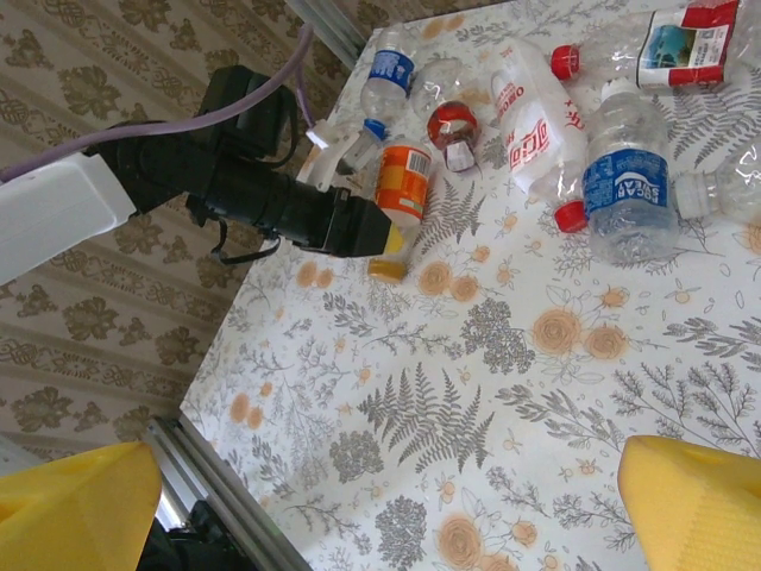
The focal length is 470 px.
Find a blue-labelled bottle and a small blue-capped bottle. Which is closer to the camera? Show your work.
Blue-labelled bottle: pixel (629, 196), depth ≈ 33.7 cm
Small blue-capped bottle: pixel (387, 77), depth ≈ 61.9 cm
Depths: 33.7 < 61.9
Closer to the camera: blue-labelled bottle
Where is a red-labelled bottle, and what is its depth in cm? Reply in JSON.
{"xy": [684, 41], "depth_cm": 38.9}
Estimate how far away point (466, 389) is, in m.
0.431
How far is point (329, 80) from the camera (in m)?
0.835
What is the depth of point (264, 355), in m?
0.639
